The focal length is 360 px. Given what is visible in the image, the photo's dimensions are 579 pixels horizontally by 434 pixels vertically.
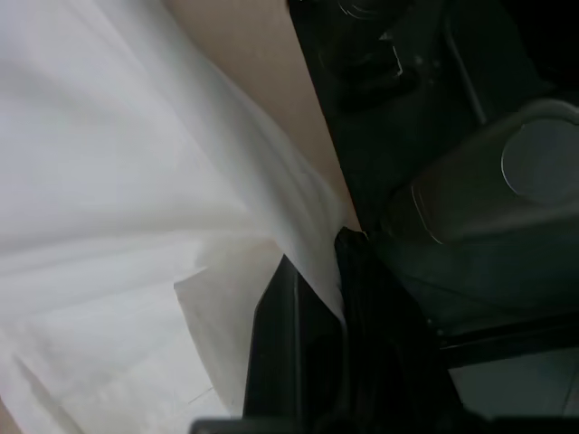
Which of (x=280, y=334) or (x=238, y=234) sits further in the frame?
(x=238, y=234)

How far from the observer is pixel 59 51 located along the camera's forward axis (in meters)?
0.131

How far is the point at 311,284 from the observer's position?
71 millimetres

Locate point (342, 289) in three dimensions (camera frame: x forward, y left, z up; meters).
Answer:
(0.074, -0.011, -0.015)

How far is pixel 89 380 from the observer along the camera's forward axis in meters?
0.146

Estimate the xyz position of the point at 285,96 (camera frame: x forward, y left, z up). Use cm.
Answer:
(14.5, 0.1, 4.9)

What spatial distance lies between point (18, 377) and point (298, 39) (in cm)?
18.5

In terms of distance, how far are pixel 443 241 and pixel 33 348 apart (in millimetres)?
368

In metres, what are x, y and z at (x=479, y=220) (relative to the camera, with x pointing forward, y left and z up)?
(0.305, -0.164, -0.003)

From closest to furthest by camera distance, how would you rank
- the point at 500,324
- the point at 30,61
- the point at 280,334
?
the point at 280,334
the point at 30,61
the point at 500,324

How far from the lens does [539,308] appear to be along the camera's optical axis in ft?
2.666

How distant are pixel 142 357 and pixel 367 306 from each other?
107mm

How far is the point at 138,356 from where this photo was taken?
0.449 ft

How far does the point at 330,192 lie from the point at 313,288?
1.29 inches

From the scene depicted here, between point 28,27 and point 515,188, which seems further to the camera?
point 515,188

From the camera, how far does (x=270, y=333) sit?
0.207 feet

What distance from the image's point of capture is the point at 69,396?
0.148 metres

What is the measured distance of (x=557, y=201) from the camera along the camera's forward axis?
0.238 metres

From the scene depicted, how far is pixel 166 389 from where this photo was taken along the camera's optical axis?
139 mm

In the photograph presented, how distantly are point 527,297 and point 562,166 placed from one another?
730 mm

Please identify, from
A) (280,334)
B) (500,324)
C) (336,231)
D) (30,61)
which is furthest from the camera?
(500,324)

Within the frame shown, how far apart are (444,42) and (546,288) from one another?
0.612 m

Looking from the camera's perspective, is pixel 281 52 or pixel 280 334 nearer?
pixel 280 334
